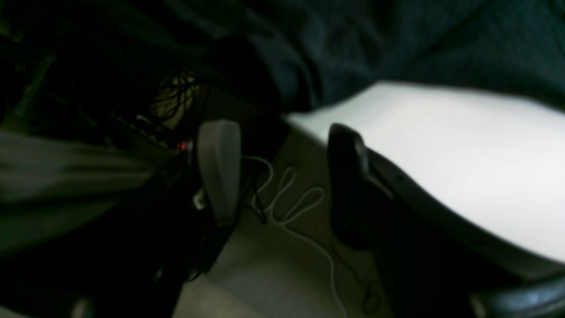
The surface at 486,183 has a depth from the camera of 134mm.
The surface at 495,63 has a depth from the camera of 134mm.
The surface at 411,135 has a depth from the camera of 136mm.
